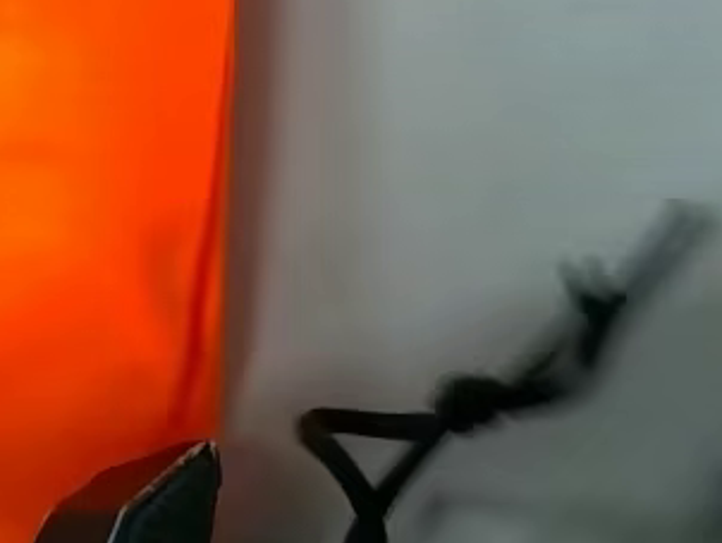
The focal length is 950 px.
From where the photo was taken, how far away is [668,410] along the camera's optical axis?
104 millimetres

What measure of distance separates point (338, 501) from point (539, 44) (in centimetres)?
7.7

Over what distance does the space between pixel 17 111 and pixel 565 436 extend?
7.5 cm

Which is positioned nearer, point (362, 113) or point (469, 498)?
point (469, 498)

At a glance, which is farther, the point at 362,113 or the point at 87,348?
the point at 362,113

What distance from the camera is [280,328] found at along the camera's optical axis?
118mm

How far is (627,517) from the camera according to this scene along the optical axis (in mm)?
100

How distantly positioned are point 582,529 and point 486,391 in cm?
1.9

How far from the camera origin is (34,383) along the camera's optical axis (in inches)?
4.01

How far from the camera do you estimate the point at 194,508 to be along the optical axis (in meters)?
0.09

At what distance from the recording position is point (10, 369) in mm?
102

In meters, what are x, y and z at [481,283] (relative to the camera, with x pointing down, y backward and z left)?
(0.002, -0.118, -0.015)

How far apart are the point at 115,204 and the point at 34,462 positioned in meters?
0.03

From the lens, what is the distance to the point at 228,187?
128 mm

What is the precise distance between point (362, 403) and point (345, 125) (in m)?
0.04

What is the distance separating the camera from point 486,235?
0.12 metres

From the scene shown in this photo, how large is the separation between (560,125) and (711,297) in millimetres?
34

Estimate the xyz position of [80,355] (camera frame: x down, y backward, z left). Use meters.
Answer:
(0.009, -0.104, 0.031)

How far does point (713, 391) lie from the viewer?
104 mm

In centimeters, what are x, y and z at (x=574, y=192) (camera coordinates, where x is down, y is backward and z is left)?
(-1.0, -12.4, -2.8)
